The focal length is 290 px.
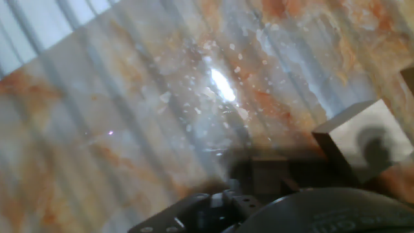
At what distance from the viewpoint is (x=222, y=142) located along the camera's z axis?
11.25 inches

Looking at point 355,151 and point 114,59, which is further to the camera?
point 114,59

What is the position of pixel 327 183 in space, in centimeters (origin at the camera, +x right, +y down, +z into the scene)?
(11.2, 6.3, 28.3)

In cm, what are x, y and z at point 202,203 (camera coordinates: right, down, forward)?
(-0.4, 3.8, 13.0)

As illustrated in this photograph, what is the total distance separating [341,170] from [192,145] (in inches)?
5.46

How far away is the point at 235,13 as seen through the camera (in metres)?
0.28

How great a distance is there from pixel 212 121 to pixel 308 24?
0.13m

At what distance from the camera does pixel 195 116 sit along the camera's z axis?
28.6 cm

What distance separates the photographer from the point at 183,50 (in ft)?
0.94

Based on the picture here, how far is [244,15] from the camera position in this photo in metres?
0.28

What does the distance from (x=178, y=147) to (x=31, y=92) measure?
6.15 inches

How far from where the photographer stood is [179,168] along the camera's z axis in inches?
11.33

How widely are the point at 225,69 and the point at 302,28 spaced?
8.3cm

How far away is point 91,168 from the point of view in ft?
0.95

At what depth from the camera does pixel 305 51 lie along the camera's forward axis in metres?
0.28

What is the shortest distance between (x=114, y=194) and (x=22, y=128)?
0.371 feet

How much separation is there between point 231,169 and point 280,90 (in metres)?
0.09

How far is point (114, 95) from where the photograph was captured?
289mm

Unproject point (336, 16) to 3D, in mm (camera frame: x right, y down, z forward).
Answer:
(119, -97, 280)

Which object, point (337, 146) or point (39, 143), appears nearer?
point (337, 146)

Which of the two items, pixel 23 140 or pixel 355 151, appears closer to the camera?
pixel 355 151
